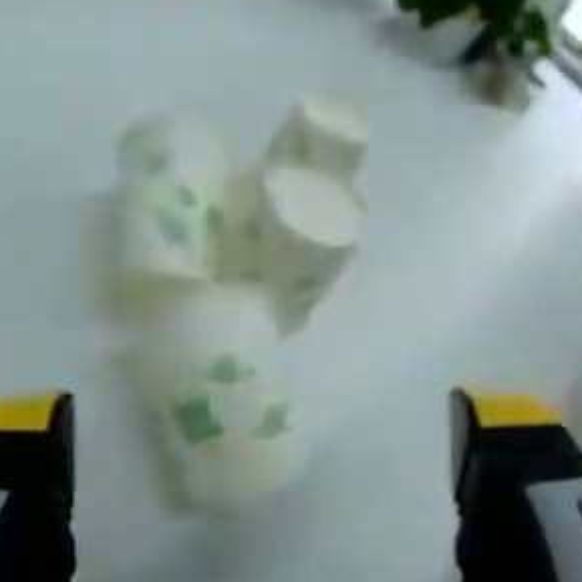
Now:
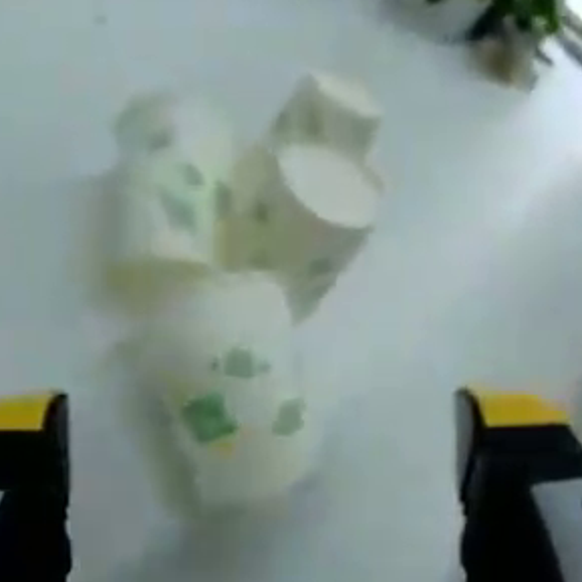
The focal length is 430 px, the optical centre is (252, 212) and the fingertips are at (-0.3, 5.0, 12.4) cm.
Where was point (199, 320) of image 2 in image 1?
[190, 332]
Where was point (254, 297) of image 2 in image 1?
[242, 309]
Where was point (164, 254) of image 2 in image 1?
[159, 270]
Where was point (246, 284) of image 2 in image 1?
[234, 298]
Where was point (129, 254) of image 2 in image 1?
[128, 269]
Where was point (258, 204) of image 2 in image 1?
[250, 223]
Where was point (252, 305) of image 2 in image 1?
[240, 317]
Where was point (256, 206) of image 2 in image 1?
[249, 225]
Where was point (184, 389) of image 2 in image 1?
[175, 394]
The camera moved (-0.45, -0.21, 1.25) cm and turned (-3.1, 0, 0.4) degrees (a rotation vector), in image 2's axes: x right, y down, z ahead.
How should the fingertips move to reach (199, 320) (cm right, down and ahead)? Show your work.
Same point in image 1: (190, 332)
Lens distortion: too large to triangulate
Depth: about 14.9 cm
Right of the camera = (x - centre x) * depth / focal length = (199 - 252) * 14.9 / 430 = -1.8 cm
Down from the camera = (y - centre y) * depth / focal length = (320 - 212) * 14.9 / 430 = 3.7 cm
Offset = (right, down, depth) - fingertips = (-1.8, 3.7, 14.9) - (-0.3, 5.0, 12.4) = (-1.5, -1.3, 2.5) cm
Would closing now pinch that exact spot? no
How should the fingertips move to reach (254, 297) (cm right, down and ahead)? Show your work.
Same point in image 1: (242, 309)
Lens distortion: small
Without the rotation = (242, 309) rotated by (3.1, 0, -0.4) degrees = (243, 285)
Parallax in y = 285 - 297 = -12 px
Pixels from centre = 285 - 212 = 73 px
Depth = (focal length * move down - pixels from centre * move ahead) / parallax = (430 * (-0.21) - 73 * 1.25) / (-12) = (-90.3 - 91.25) / (-12) = -181.55 / (-12) = 15.1 cm
Right of the camera = (x - centre x) * depth / focal length = (254 - 252) * 15.1 / 430 = 0.1 cm
Down from the camera = (y - centre y) * depth / focal length = (297 - 212) * 15.1 / 430 = 3.0 cm
Offset = (right, down, depth) - fingertips = (0.1, 3.0, 15.1) - (-0.3, 5.0, 12.4) = (0.4, -2.0, 2.7) cm
Would closing now pinch that exact spot? no
